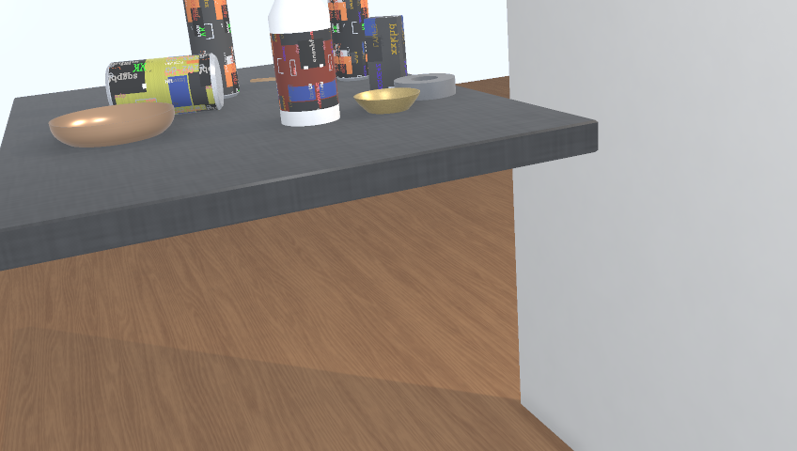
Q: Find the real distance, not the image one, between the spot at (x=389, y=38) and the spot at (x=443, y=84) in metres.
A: 0.097
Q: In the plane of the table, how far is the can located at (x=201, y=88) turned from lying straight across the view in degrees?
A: 6
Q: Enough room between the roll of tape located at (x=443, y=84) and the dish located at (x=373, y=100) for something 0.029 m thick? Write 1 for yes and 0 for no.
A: 0
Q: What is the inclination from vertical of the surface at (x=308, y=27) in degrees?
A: 0
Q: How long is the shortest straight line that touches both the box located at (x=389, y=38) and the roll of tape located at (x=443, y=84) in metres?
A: 0.004
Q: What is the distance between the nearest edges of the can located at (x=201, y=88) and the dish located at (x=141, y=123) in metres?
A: 0.008
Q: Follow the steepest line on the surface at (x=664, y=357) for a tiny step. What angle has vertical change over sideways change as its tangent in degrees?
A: 90
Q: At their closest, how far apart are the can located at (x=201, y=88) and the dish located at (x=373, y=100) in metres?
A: 0.167
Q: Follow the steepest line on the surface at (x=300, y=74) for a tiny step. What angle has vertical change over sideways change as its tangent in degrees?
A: 90
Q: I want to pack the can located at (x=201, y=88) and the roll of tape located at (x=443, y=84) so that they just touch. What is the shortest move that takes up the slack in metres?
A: 0.201
